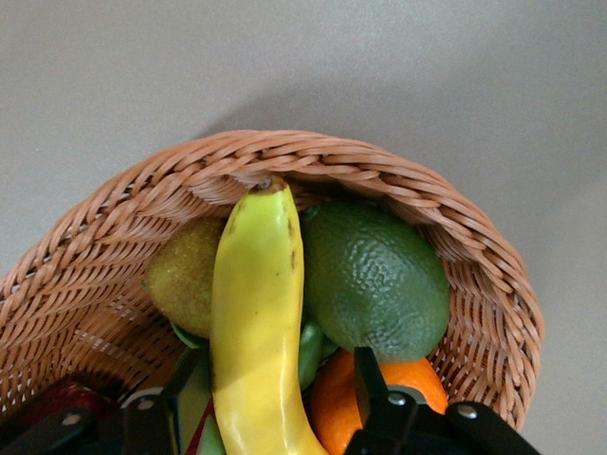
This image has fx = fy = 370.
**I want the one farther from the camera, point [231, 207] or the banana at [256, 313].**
Point [231, 207].

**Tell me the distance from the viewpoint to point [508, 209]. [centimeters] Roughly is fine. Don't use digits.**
Twenty-one centimetres.

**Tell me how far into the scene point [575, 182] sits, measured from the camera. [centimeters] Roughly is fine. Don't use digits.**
Twenty-one centimetres.

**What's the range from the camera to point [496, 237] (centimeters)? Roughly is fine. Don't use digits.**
Fourteen centimetres.

